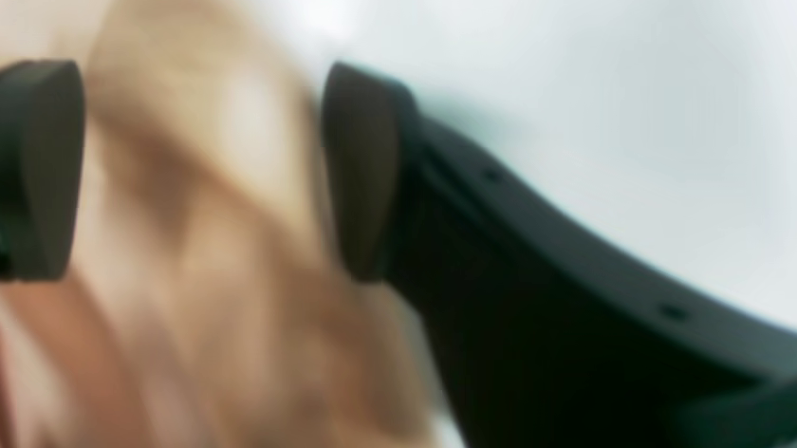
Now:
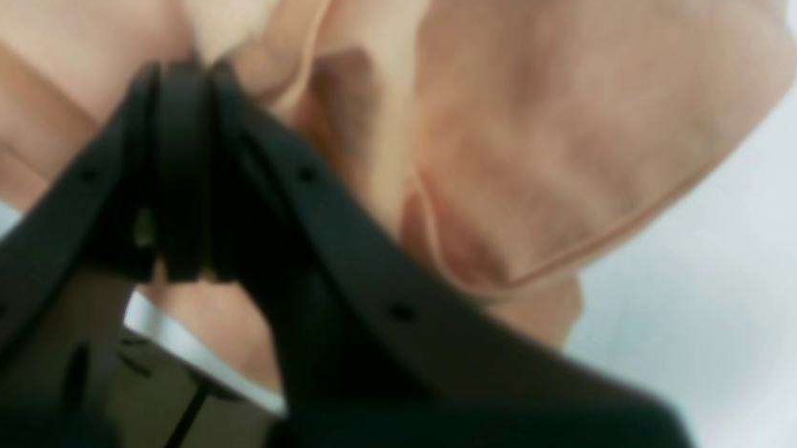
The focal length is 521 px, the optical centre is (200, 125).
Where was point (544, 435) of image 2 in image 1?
on the gripper
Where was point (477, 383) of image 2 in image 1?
on the gripper
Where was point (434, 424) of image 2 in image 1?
on the gripper
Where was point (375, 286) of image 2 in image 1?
on the gripper
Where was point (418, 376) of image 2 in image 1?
on the gripper
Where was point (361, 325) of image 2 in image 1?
on the gripper
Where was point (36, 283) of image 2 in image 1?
on the gripper
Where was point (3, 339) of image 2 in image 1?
on the gripper
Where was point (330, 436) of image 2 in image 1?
on the gripper
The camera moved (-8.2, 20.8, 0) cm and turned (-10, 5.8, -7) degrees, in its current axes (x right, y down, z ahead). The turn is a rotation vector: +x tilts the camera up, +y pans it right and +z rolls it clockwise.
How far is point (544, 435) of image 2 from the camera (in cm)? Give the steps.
Same point in image 1: it moves with the camera, so can't triangulate
Estimated depth ≈ 3.7 cm
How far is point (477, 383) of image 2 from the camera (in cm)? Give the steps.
Same point in image 1: it moves with the camera, so can't triangulate
Estimated depth ≈ 4.9 cm
